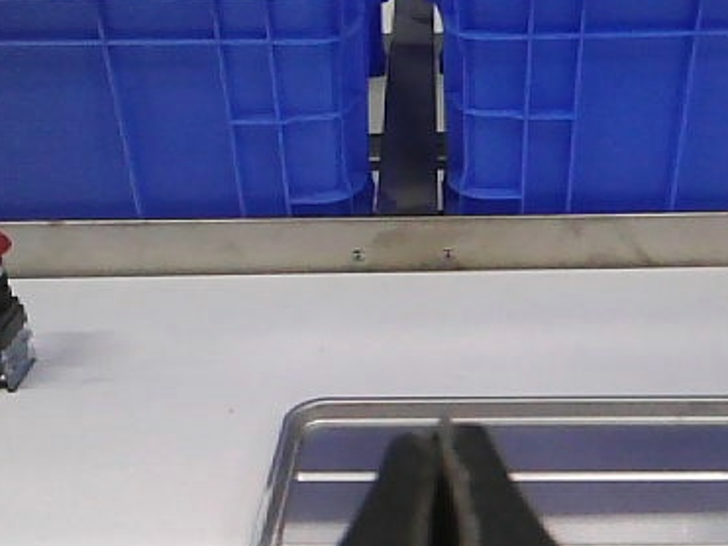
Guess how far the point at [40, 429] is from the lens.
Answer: 46.8 cm.
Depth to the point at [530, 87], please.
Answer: 53.1 cm.
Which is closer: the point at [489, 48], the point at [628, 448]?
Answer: The point at [628, 448].
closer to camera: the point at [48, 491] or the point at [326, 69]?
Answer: The point at [48, 491].
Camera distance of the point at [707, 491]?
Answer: 39.1 cm.
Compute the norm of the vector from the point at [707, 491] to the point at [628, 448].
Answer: 3.9 cm.
